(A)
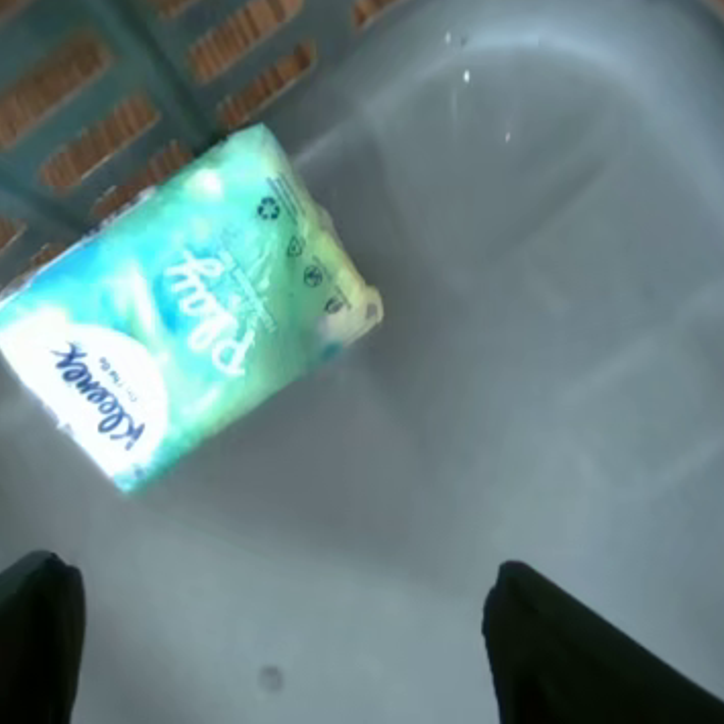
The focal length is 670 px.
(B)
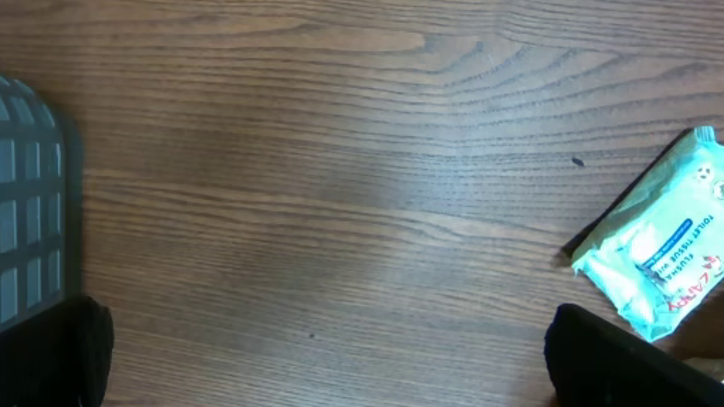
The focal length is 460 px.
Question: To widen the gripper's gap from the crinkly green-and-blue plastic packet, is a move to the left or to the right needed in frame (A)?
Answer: right

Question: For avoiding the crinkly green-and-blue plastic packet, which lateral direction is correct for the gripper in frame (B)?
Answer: left

